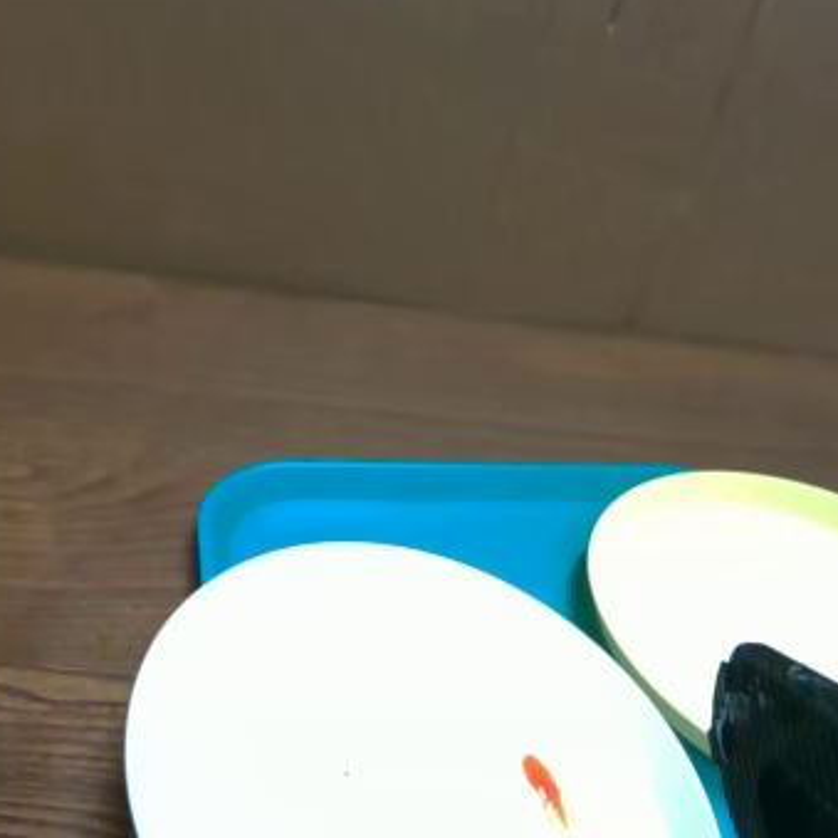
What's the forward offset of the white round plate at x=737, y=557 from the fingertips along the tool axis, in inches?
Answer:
9.2 inches
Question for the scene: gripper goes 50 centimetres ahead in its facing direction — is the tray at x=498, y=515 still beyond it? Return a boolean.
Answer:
false
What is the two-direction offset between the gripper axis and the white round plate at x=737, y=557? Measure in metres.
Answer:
0.195 metres right, 0.162 metres down
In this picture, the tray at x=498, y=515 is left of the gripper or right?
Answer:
right
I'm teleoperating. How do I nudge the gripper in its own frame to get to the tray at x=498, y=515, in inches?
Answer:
3.4 inches right, 6.3 inches down, 10.4 inches forward
